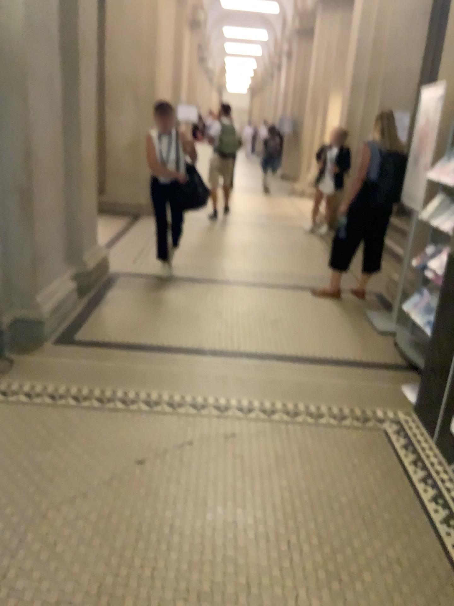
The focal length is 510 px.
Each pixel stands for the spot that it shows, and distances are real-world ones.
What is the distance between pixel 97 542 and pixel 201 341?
74.2 inches

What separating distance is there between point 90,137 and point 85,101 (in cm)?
28

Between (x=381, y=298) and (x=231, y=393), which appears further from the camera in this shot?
(x=381, y=298)

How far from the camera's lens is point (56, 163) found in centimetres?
335

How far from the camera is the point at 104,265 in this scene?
15.1 ft

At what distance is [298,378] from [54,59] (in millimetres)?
2475

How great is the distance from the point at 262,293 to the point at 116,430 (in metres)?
2.40

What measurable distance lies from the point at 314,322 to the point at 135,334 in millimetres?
1433

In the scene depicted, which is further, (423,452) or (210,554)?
(423,452)

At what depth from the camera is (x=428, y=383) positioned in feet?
9.10

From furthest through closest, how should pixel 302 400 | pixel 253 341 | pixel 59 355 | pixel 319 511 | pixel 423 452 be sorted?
pixel 253 341, pixel 59 355, pixel 302 400, pixel 423 452, pixel 319 511

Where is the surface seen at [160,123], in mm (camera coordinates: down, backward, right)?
(-1592, -4711, -601)

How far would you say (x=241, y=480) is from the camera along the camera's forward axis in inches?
86.8

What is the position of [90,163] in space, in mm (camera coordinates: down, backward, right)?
(-1131, -4359, -1160)

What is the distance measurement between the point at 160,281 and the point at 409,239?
7.49 ft

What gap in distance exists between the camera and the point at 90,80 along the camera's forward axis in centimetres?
416

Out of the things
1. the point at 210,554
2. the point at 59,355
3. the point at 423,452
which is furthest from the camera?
the point at 59,355

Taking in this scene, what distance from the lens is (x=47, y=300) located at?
11.4 feet

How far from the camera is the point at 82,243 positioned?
4.31 m

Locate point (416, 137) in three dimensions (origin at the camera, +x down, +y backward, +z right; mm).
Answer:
(-1164, -3754, 1393)

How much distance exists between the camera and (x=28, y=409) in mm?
2613

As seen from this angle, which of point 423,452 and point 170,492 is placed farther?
point 423,452

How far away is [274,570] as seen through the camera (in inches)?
70.1
